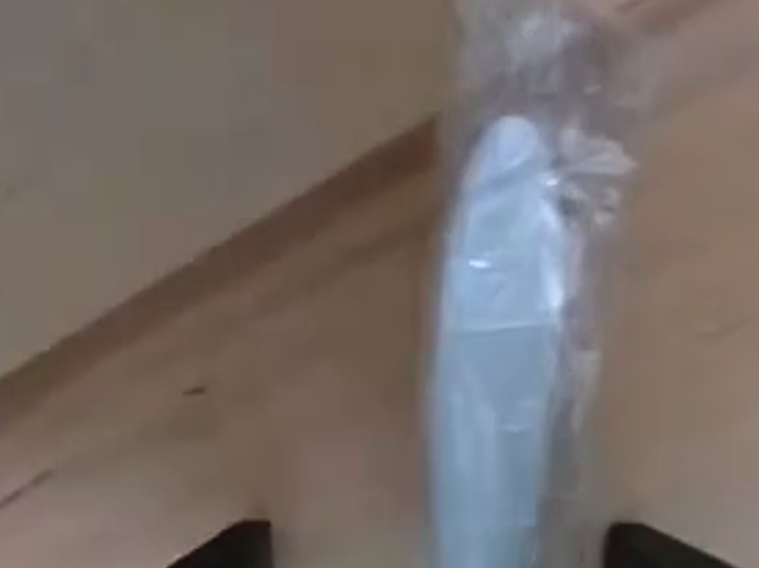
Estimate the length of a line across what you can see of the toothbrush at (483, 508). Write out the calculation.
Real size ≈ 1.2 cm
Endpoints: (430, 503), (537, 515)
Size in the image = sqrt((537 - 430)^2 + (515 - 503)^2) = 108 px
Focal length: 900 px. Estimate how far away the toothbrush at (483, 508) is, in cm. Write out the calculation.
Distance from the camera = focal length * real size / size in the image = 900 * 1.2 / 108 = 10.0 cm
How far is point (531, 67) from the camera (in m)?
0.088
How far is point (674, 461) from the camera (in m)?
0.105
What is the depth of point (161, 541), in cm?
11.0
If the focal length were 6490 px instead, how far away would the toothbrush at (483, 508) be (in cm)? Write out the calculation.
Distance from the camera = focal length * real size / size in the image = 6490 * 1.2 / 108 = 72.1 cm
